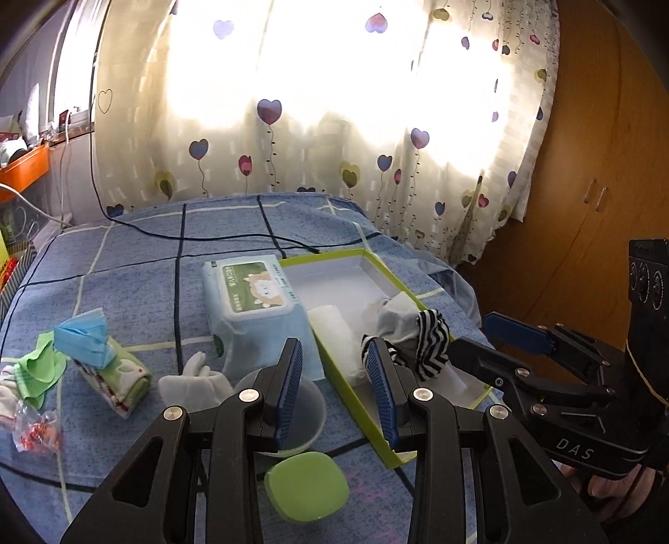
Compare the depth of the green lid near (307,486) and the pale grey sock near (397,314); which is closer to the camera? The green lid.
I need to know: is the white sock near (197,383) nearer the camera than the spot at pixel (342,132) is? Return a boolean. True
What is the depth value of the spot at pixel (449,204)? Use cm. About 79.2 centimeters.
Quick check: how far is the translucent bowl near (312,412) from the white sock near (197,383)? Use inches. About 3.6 inches.
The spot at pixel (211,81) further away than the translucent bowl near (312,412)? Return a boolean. True
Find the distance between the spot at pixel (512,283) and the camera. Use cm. About 84.7 centimeters.
